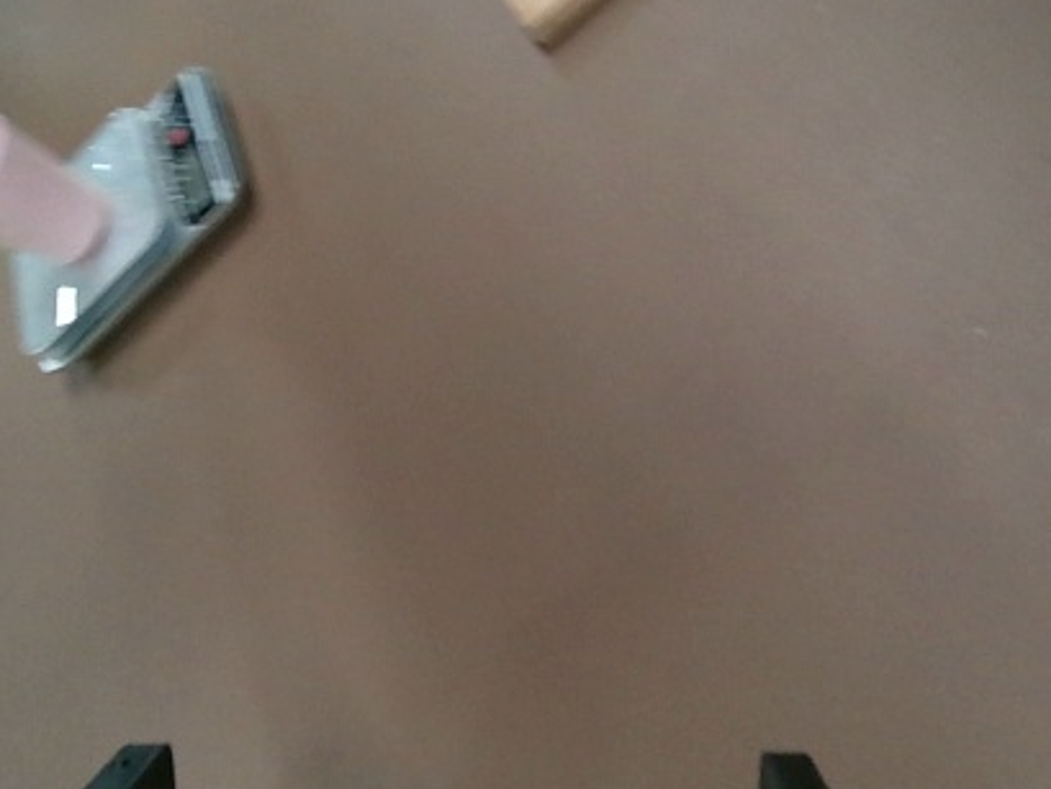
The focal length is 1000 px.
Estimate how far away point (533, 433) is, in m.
0.457
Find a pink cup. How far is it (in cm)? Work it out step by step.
Position in the image: (1, 188)
Opposite edges: (6, 248), (35, 141)
Size in pixels = sqrt((35 - 6)^2 + (248 - 141)^2) = 111 px
Physical size: about 7.0 cm
Distance = focal length * physical size / size in pixels = 1000 * 7.0 / 111 = 63.1 cm
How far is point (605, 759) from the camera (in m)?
0.389
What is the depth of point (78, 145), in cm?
80.1
